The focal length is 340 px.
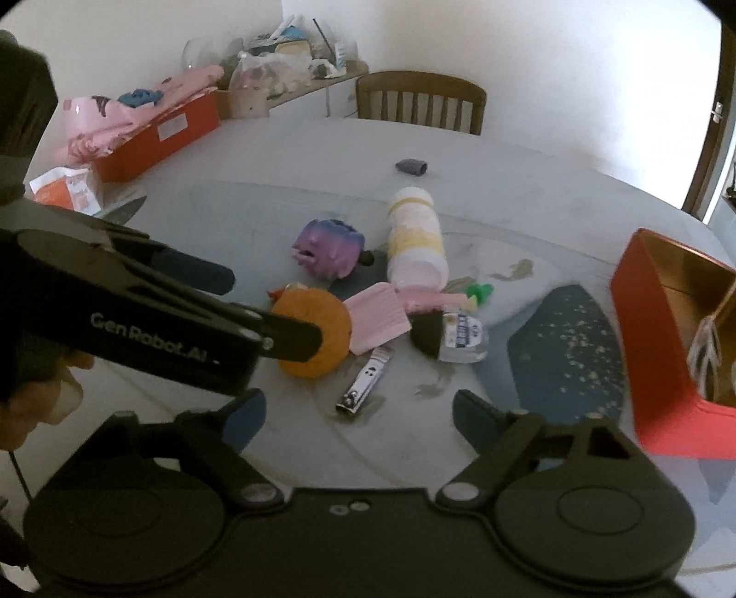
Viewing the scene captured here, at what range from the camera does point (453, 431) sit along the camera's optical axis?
0.19 m

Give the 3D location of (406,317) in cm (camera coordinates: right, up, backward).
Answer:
(3.1, -0.2, -22.6)

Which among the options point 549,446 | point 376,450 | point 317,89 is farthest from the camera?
point 317,89

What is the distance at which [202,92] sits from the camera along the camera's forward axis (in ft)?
1.70

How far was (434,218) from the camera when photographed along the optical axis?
0.880 ft

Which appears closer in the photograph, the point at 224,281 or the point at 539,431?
the point at 539,431

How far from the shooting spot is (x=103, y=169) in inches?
19.35

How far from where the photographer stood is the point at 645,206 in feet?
1.24

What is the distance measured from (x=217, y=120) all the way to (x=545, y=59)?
3.287 feet

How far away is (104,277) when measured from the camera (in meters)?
0.07

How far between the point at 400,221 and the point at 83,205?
51.2 cm

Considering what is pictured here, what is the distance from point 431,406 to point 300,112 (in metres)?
0.86

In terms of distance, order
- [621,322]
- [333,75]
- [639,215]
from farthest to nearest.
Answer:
[333,75] → [639,215] → [621,322]

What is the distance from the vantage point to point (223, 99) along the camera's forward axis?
66.7 cm

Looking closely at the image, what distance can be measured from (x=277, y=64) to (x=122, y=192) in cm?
53.0

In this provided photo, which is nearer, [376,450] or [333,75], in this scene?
[376,450]

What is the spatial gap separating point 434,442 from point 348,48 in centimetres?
132.3

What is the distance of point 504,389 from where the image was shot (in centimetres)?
20.3

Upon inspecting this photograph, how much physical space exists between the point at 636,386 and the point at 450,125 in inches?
43.15

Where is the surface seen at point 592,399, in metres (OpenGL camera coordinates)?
(0.159, -0.058, -0.190)

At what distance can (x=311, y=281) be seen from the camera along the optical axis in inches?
11.07

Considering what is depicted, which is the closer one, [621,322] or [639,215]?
[621,322]

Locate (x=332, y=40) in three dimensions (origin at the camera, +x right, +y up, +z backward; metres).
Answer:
(-0.097, 0.965, -0.919)
